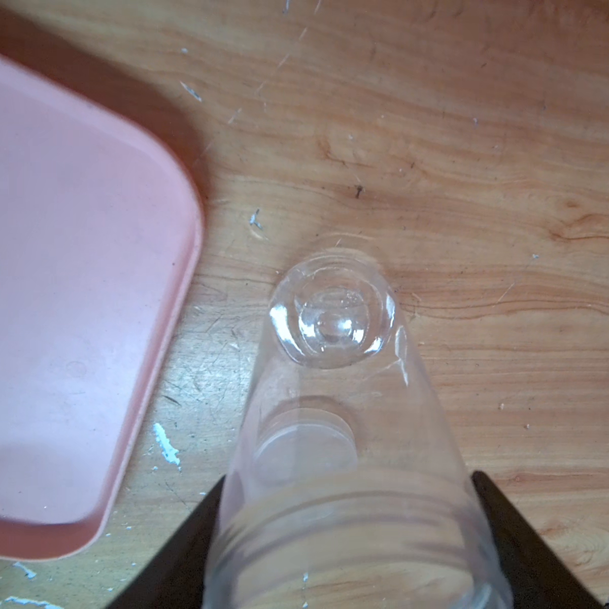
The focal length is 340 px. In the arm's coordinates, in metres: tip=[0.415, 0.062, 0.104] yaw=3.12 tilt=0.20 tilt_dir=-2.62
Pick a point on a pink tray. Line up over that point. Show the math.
Pink tray: at (42, 223)
Spot straight below the gripper: (328, 338)
Error right in the picture ≈ -0.112 m
Error up in the picture ≈ 0.059 m
Picture right, in the arm's axes = (cos(yaw), sin(yaw)) = (cos(3.12), sin(3.12)) = (-1.000, 0.022)
Picture up, in the arm's axes = (-sin(yaw), cos(yaw)) = (-0.022, -1.000)
Move = error right * picture right + error up * picture up = -0.112 * (-1.000, 0.022) + 0.059 * (-0.022, -1.000) = (0.111, -0.061) m
New position = tip + move = (0.415, 0.062) + (0.111, -0.061) = (0.526, 0.001) m
Length of the move = sqrt(0.111^2 + (-0.061)^2) = 0.127 m
Lined up to begin with (within 0.02 m)? 0.127 >= 0.02, so no
